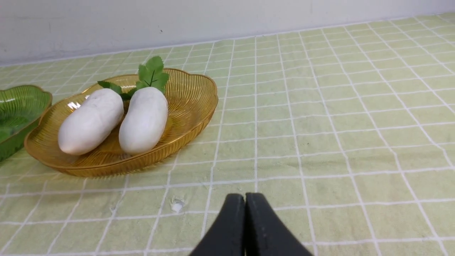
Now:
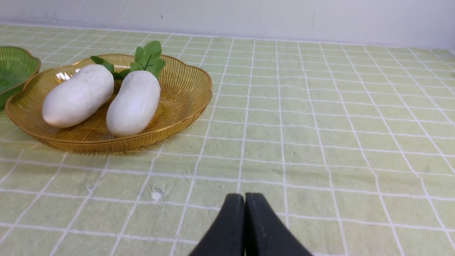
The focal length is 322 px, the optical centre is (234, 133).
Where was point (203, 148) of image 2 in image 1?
[216, 153]
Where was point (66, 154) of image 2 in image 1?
[86, 180]
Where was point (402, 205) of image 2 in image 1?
[426, 180]
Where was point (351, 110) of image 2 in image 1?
[362, 91]
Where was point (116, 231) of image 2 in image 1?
[142, 247]
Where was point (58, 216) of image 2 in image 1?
[85, 240]
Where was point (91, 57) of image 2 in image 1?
[98, 83]
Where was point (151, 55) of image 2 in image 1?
[154, 71]
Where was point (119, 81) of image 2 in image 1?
[128, 101]
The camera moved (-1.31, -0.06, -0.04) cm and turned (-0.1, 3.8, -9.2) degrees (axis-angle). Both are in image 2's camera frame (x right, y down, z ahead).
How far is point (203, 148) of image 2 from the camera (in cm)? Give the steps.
Same point in image 1: (216, 153)
Lens distortion: small
Corrected for the turn = (216, 153) rotated by (0.1, -3.8, 9.2) degrees = (192, 148)
Parallax in x = 192 - 203 = -11 px
Pixels from centre = 192 - 234 = -42 px
Depth = (focal length * move right - pixels from centre * move ahead) / parallax = (322 * (-1.31) - (-42) * (-0.04)) / (-11) = (-421.82 - 1.68) / (-11) = -423.5 / (-11) = 38.5 cm
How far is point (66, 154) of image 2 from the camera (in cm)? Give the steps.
Same point in image 1: (86, 180)
Lens distortion: small
Corrected for the turn = (86, 180) rotated by (0.1, -3.8, 9.2) degrees = (54, 154)
Parallax in x = 54 - 66 = -12 px
Pixels from centre = 54 - 234 = -180 px
Depth = (focal length * move right - pixels from centre * move ahead) / parallax = (322 * (-1.31) - (-180) * (-0.04)) / (-12) = (-421.82 - 7.2) / (-12) = -429.02 / (-12) = 35.8 cm
